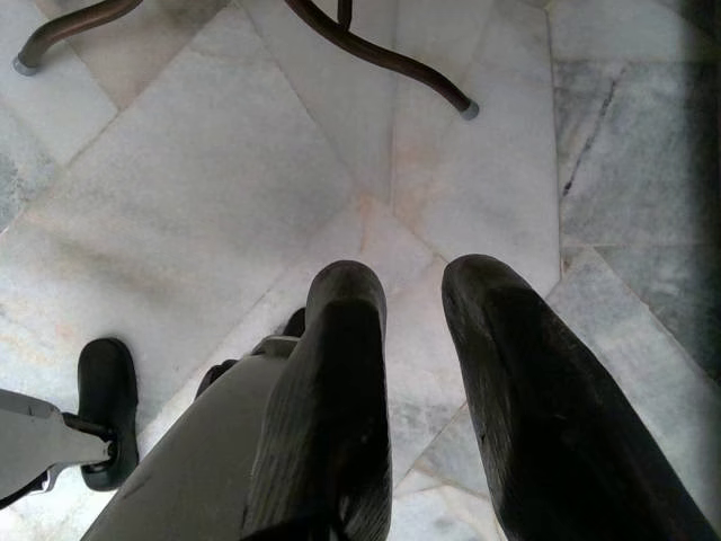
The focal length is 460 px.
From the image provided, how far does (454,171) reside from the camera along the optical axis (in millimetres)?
672

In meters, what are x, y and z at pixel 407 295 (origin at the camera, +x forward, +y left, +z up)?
(0.653, -0.065, -0.043)

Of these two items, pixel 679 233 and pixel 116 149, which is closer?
pixel 116 149

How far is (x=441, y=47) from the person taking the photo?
0.68m

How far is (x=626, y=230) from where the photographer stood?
27.45 inches

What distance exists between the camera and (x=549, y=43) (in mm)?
704

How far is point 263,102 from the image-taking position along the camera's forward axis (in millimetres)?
652

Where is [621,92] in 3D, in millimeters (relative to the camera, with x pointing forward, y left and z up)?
(712, -409, 273)

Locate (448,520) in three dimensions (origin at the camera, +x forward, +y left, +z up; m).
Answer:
(0.642, -0.123, -0.362)

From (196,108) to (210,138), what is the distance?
0.05 metres

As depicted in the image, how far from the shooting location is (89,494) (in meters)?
0.60

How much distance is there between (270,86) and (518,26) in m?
0.40

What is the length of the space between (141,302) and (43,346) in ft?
0.46

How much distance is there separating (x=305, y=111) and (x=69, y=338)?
456 mm

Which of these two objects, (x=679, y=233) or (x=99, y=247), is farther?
(x=679, y=233)

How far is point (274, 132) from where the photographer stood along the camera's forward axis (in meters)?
0.65

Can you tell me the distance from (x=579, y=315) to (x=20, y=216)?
0.81 metres

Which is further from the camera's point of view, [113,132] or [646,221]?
[646,221]

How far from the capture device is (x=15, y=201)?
24.40 inches

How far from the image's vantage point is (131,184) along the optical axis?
632 millimetres

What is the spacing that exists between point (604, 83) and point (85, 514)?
979 mm
